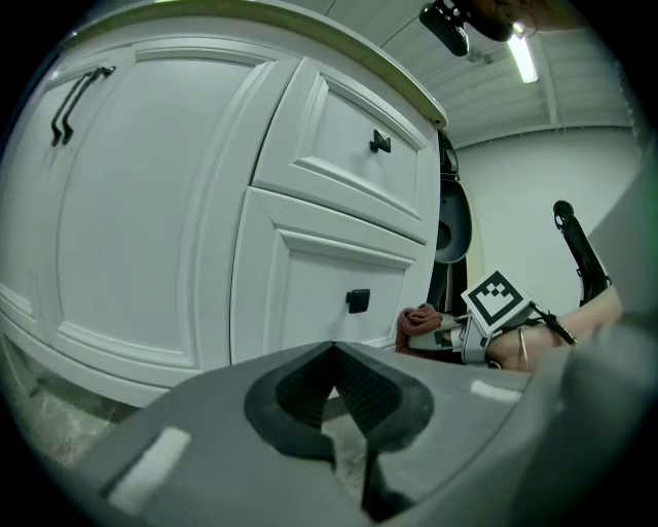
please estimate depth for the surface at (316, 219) 15.6 centimeters
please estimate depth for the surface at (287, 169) 13.7 centimeters
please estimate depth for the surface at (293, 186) 14.2 centimeters
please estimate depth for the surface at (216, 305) 12.2 centimeters
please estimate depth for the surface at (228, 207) 11.9 centimeters
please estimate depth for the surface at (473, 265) 137.3 centimeters
